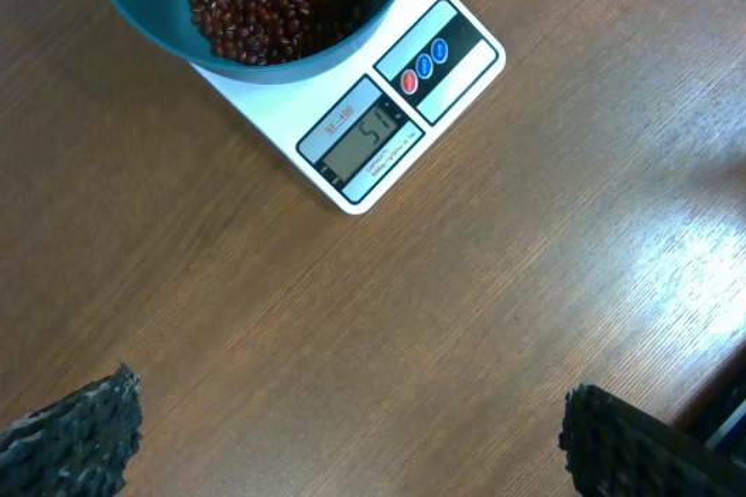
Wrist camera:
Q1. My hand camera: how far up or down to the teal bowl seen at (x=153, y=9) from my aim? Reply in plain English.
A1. The teal bowl is 3.1 inches up.

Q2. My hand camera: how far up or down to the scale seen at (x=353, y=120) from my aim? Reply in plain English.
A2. The scale is 0.5 inches up.

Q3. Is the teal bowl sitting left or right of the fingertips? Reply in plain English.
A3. My answer: left.

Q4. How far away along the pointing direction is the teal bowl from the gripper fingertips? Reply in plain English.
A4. About 8.3 inches.

